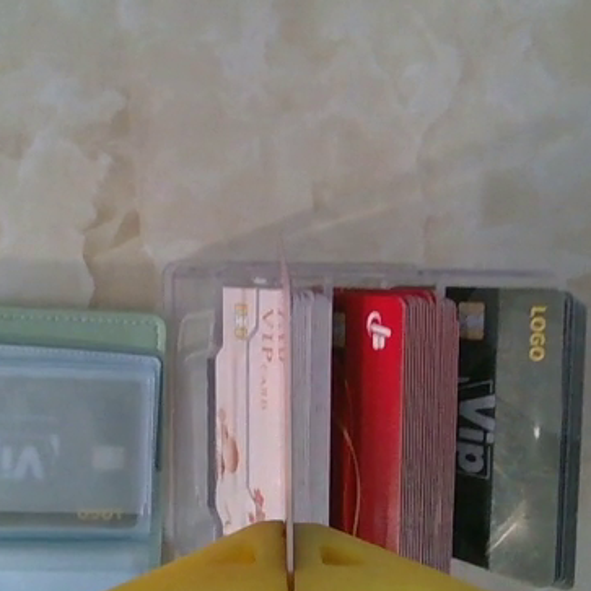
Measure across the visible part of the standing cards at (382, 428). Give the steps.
True size ≈ 3.6 cm
Edges: (333, 428), (454, 430)
Size in the image = √((454 - 333)² + (430 - 428)²) = 121 px
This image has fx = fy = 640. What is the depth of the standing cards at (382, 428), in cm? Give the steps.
Distance = focal length · true size / size in the image = 640 · 3.6 / 121 = 19.0 cm
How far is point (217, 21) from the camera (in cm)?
23.1
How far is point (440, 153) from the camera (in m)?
0.24
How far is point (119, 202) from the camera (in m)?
0.23
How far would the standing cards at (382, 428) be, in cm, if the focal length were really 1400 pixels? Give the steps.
Distance = focal length · true size / size in the image = 1400 · 3.6 / 121 = 41.7 cm
